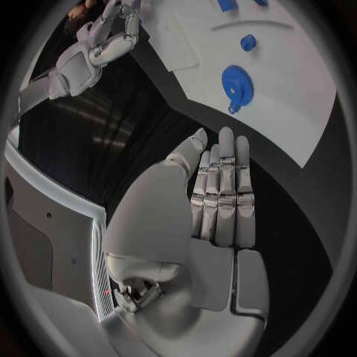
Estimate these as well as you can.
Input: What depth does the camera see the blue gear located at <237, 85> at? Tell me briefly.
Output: Approximately 112 millimetres.
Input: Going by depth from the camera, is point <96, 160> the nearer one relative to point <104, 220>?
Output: Yes
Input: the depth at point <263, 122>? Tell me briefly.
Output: Maybe 135 millimetres.
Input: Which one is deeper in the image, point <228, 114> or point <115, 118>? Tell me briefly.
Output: Point <115, 118>, by depth.
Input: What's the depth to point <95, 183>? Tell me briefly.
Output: It's 1121 millimetres away.
